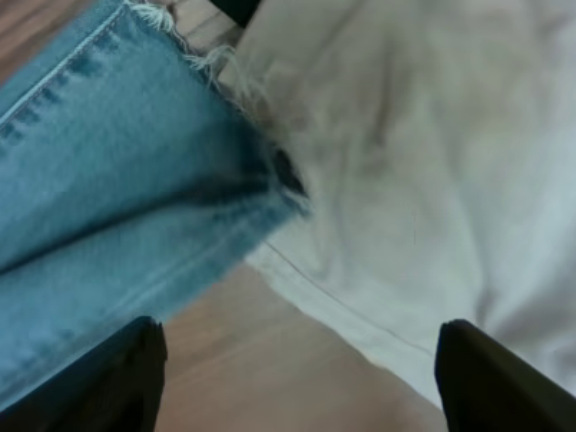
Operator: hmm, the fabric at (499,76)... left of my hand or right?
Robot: right
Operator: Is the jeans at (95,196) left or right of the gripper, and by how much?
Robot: 9.5 centimetres left
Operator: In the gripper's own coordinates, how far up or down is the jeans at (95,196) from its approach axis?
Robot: 2.8 centimetres down
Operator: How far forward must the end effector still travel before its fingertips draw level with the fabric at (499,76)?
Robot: roughly 10.3 centimetres
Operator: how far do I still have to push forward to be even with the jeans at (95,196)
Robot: roughly 11.7 centimetres
